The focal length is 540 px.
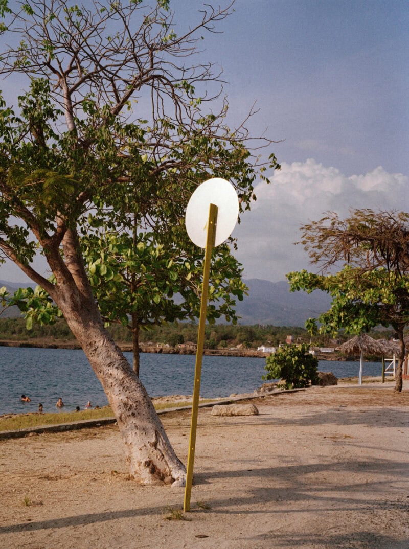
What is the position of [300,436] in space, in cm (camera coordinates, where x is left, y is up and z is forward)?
(-167, -280, 934)

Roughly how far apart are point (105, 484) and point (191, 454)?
156 centimetres

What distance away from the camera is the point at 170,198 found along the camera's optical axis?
8891 millimetres

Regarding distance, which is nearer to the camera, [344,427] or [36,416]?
[344,427]

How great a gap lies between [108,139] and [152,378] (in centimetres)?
4940

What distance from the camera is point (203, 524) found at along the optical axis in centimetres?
454

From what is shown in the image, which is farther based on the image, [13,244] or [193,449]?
[13,244]

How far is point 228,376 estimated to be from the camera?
2537 inches

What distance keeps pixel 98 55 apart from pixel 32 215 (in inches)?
148

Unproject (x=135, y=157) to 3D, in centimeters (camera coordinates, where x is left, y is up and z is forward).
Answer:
(101, 171, 792)

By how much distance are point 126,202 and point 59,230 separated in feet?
3.52

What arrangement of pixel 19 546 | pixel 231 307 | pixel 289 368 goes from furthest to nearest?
pixel 289 368
pixel 231 307
pixel 19 546

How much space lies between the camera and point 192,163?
845cm

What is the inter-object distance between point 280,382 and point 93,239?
42.5 feet

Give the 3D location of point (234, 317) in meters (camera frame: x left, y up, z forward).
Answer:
(-0.57, -0.80, 10.13)

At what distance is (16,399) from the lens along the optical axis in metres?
33.2

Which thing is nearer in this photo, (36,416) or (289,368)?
(36,416)

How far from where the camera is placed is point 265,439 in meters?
8.88

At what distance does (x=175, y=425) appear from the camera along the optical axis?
11.0 m

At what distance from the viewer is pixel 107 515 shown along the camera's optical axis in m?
4.73

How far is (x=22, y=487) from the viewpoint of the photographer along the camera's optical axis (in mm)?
5840

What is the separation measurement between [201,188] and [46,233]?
3.15m

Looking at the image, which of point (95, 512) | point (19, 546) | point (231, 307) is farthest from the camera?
point (231, 307)
